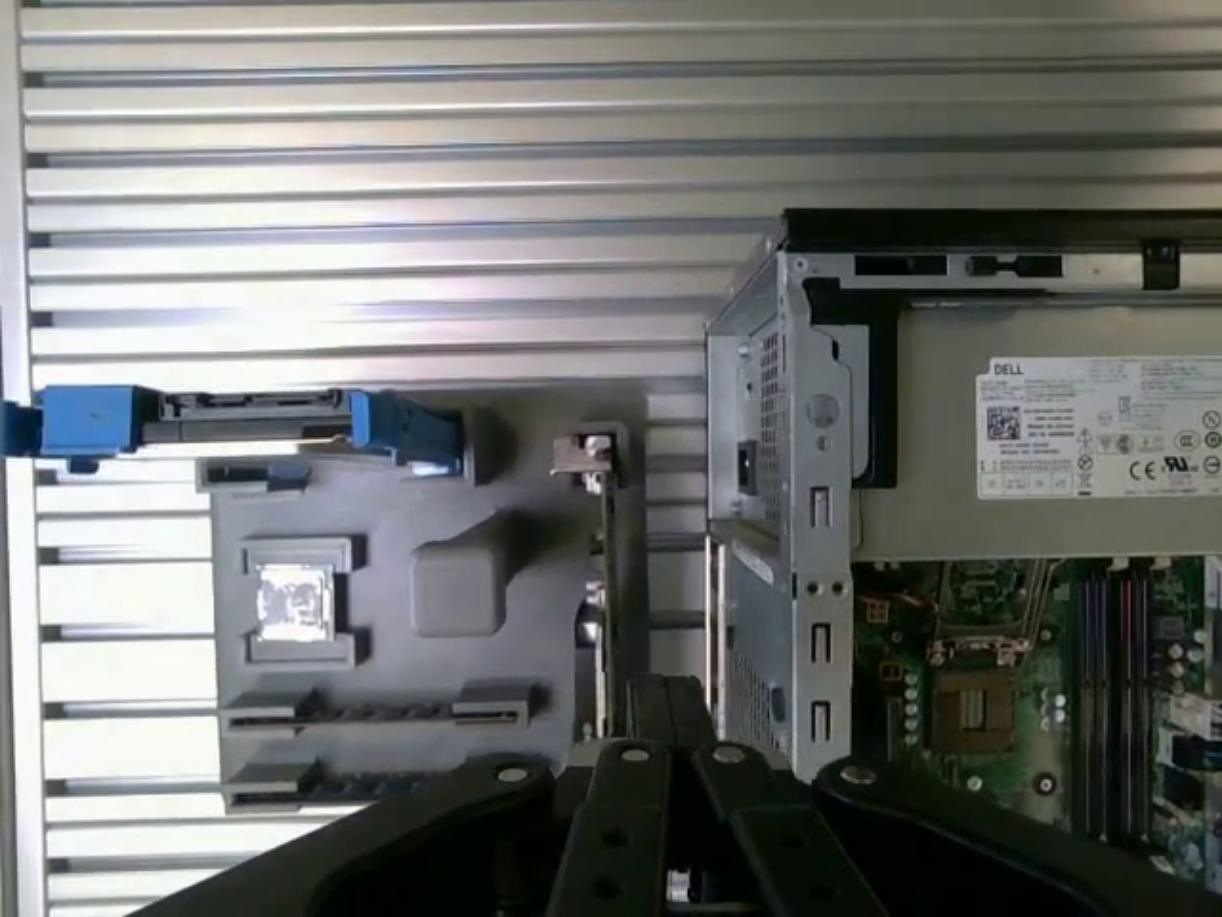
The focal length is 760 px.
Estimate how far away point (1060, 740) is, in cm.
37.2
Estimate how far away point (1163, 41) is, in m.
0.374
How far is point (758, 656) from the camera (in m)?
0.255
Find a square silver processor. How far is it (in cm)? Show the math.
Position in the image: (294, 602)
Opposite edges: (256, 602), (333, 602)
Size in the image = 333 - 256 = 77 px
True size: about 3.6 cm
Distance from the camera = focal length * true size / size in the image = 760 * 3.6 / 77 = 35.5 cm
